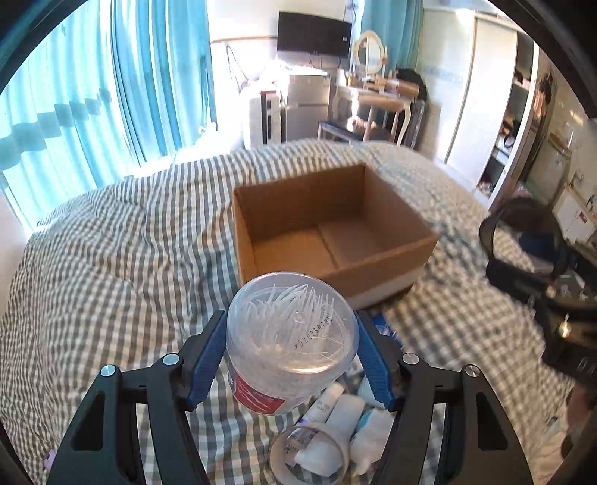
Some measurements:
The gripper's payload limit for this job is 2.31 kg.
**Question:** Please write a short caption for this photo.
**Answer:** Gripper holding a clear container over a bed

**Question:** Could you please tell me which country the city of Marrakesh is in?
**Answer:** Marrakesh is in Morocco.

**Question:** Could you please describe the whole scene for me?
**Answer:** A gripper holds a clear plastic container with a red label above a bed with a checkered cover. An open cardboard box sits on the bed, with a roll of tape and some white items nearer the camera. Behind it are blue curtains, a wall-mounted screen, a dressing table with a mirror and a wardrobe.

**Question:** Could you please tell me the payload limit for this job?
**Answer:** The payload limit for this job is 2.31 kg.

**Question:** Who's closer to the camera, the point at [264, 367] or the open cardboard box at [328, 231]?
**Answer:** point at [264, 367]

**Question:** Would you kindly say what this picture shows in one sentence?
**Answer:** A gripper is holding a clear plastic container in front of an open cardboard box on a checkered bedspread in a bedroom.

